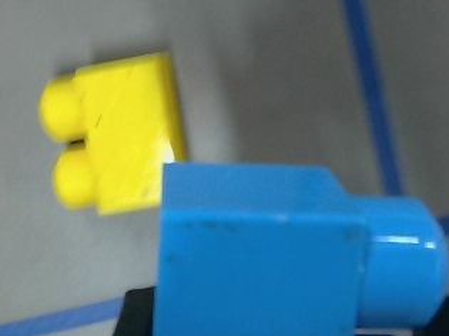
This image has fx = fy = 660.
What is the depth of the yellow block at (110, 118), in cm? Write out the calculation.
True size ≈ 6.5 cm
Edge pixels: (101, 64), (127, 211)
Size in pixels = √((127 − 101)² + (211 − 64)²) = 149 px
Depth = focal length × true size ÷ size in pixels = 660 × 6.5 ÷ 149 = 28.8 cm
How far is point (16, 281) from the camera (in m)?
0.326
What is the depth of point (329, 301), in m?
0.118
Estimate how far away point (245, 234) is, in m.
0.116
